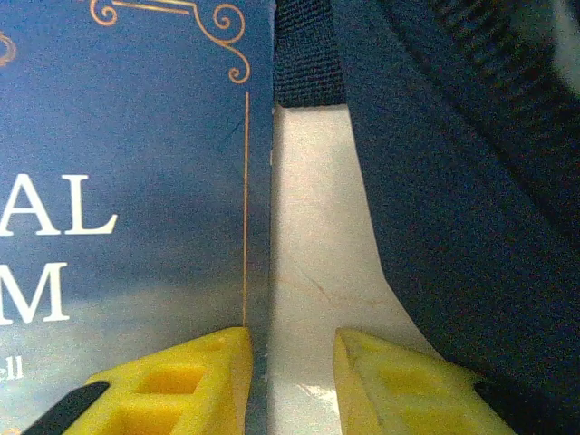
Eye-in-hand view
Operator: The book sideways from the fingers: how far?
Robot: Left by 3.8 centimetres.
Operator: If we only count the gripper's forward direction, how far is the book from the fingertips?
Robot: 1.9 centimetres.
